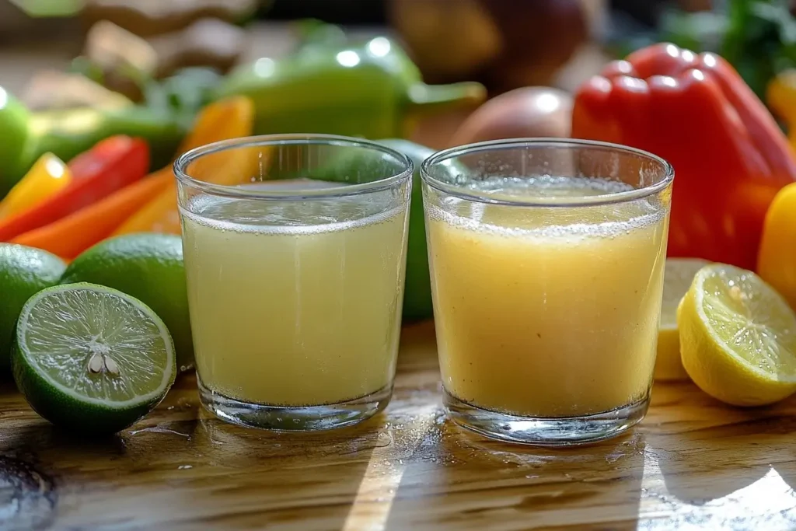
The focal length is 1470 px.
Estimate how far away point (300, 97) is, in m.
0.71
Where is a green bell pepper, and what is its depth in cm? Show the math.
Pixel: (343, 89)
Endpoints: (217, 89), (484, 92)
Apparent size = √((484 − 217)² + (92 − 89)²) = 267 px
Real size ≈ 12.9 cm
Distance = focal length × real size / apparent size = 1470 × 12.9 / 267 = 71.0 cm
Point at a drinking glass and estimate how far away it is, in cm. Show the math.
Pixel: (548, 284)
Endpoints: (545, 138), (548, 444)
Apparent size = √((548 − 545)² + (444 − 138)²) = 306 px
Real size ≈ 9.3 cm
Distance = focal length × real size / apparent size = 1470 × 9.3 / 306 = 44.7 cm
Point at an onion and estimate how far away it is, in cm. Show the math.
Pixel: (519, 117)
Endpoints: (454, 134), (571, 106)
Apparent size = √((571 − 454)² + (134 − 106)²) = 120 px
Real size ≈ 5.2 cm
Distance = focal length × real size / apparent size = 1470 × 5.2 / 120 = 63.7 cm
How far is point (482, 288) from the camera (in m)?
0.45
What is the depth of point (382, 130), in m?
0.71
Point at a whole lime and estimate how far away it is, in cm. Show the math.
Pixel: (143, 278)
Endpoints: (100, 242), (193, 344)
Apparent size = √((193 − 100)² + (344 − 242)²) = 138 px
Real size ≈ 4.6 cm
Distance = focal length × real size / apparent size = 1470 × 4.6 / 138 = 49.0 cm
